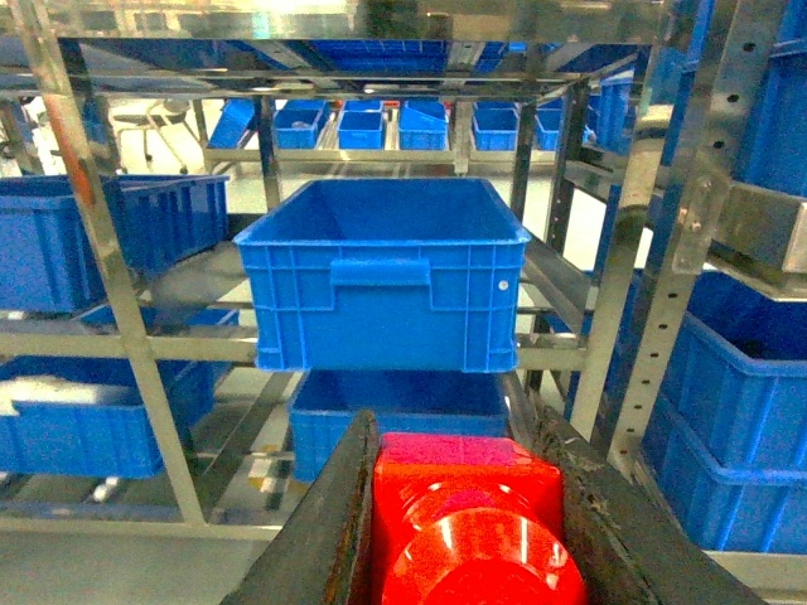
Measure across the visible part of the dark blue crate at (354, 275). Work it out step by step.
Physical span ≈ 30.0 cm
Edges: (249, 275), (517, 275)
Span in the image = 517 − 249 = 268 px
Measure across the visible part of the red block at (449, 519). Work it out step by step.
Physical span ≈ 3.0 cm
Edges: (373, 519), (561, 519)
Span in the image = 561 − 373 = 188 px
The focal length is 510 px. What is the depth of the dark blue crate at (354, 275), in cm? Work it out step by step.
Depth = focal length × physical span / span in the image = 510 × 30.0 / 268 = 57.1 cm
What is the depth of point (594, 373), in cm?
72.1
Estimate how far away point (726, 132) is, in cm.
58.6
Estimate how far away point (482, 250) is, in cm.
54.4
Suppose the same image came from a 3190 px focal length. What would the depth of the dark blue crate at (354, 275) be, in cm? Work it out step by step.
Depth = focal length × physical span / span in the image = 3190 × 30.0 / 268 = 357.1 cm
